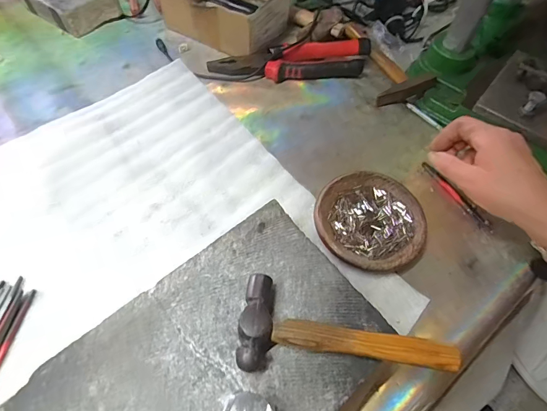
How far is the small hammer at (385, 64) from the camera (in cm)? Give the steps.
Edges: (343, 29), (435, 84)
True span parallel to the image plane ≈ 15.6 cm
Apparent span = √((435 − 343)² + (84 − 29)²) = 107 px
Focal length ≈ 360 px
Distance from the camera = focal length × true span ÷ apparent span = 360 × 15.6 ÷ 107 = 52.5 cm
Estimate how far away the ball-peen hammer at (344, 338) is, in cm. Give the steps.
Edges: (236, 348), (458, 348)
True span parallel to the image plane ≈ 15.7 cm
Apparent span = 458 − 236 = 222 px
Distance from the camera = focal length × true span ÷ apparent span = 360 × 15.7 ÷ 222 = 25.5 cm
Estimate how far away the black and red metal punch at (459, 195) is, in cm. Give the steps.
Edges: (423, 161), (489, 227)
True span parallel to the image plane ≈ 10.4 cm
Apparent span = √((489 − 423)² + (227 − 161)²) = 93 px
Distance from the camera = focal length × true span ÷ apparent span = 360 × 10.4 ÷ 93 = 40.3 cm
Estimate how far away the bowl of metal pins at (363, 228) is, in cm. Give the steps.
Edges: (314, 221), (427, 221)
True span parallel to the image plane ≈ 11.7 cm
Apparent span = 427 − 314 = 113 px
Distance from the camera = focal length × true span ÷ apparent span = 360 × 11.7 ÷ 113 = 37.3 cm
